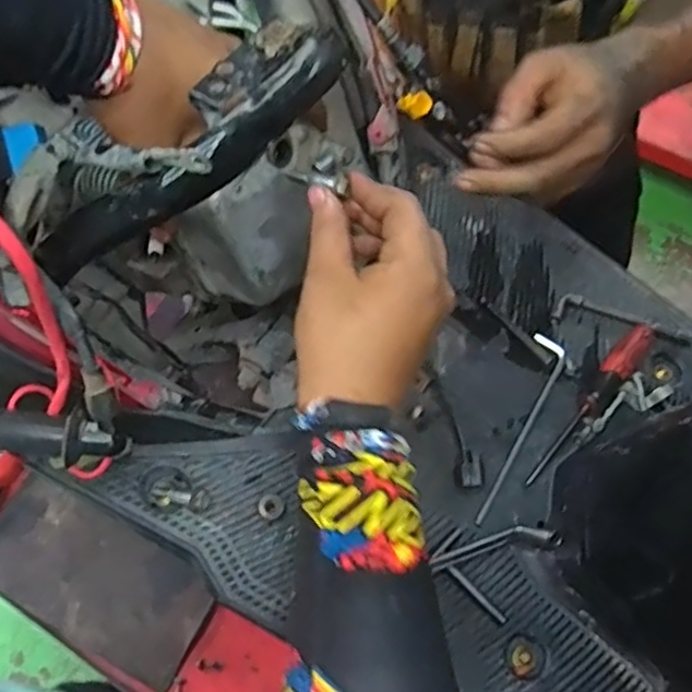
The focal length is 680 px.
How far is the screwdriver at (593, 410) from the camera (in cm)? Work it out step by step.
Edges: (649, 325), (529, 487)
Actual size across the view ≈ 15.6 cm
Apparent size = √((649 − 529)² + (487 − 325)²) = 202 px
Distance from the camera = focal length × actual size ÷ apparent size = 680 × 15.6 ÷ 202 = 52.5 cm
